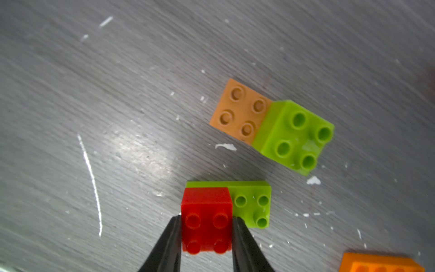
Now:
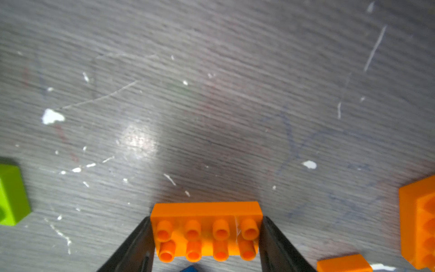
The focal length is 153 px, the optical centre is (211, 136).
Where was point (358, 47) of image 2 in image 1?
out of view
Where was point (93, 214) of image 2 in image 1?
[296, 248]
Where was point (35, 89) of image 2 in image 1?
[315, 164]
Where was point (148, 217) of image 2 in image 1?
on the gripper
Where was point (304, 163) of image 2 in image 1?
out of view
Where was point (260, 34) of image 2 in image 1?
out of view
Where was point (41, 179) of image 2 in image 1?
[279, 216]
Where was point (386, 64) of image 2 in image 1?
out of view
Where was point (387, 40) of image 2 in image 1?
out of view
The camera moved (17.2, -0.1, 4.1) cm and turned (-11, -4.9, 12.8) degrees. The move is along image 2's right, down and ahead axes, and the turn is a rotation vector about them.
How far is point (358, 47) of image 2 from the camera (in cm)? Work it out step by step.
Match in image 1: out of view, so can't triangulate
Depth by eye ≈ 6.5 cm
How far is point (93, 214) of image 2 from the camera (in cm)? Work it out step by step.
Match in image 1: (296, 248)
Lens distortion: small, but non-square pixels can throw off triangulation
Depth by eye ≈ 9.5 cm
